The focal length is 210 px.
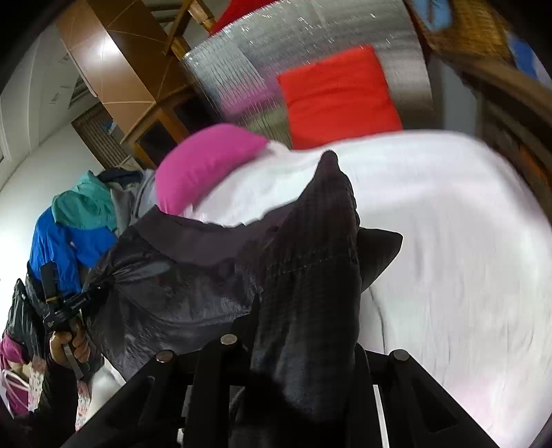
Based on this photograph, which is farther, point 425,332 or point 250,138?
point 250,138

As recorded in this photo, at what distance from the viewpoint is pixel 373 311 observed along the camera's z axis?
0.831 feet

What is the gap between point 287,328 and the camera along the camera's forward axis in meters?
0.072

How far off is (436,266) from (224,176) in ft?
1.921

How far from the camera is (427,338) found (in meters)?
0.195

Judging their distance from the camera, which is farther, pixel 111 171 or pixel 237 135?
pixel 111 171

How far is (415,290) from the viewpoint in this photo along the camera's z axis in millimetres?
241

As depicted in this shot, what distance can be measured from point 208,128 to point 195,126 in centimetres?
28.4

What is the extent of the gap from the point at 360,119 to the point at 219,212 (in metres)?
0.536

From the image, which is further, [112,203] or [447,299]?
[112,203]

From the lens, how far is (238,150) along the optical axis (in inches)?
20.93

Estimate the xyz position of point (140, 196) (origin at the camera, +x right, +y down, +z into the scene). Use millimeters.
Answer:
(-579, -196, 730)

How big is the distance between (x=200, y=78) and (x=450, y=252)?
1112mm

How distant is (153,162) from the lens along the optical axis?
98.3 cm

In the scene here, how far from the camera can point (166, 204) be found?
55.2 centimetres

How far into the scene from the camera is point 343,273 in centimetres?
7.7

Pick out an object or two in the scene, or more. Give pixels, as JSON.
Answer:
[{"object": "white wall", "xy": [31, 145]}]

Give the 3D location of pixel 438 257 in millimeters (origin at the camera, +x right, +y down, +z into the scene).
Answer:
(236, 21, 249)
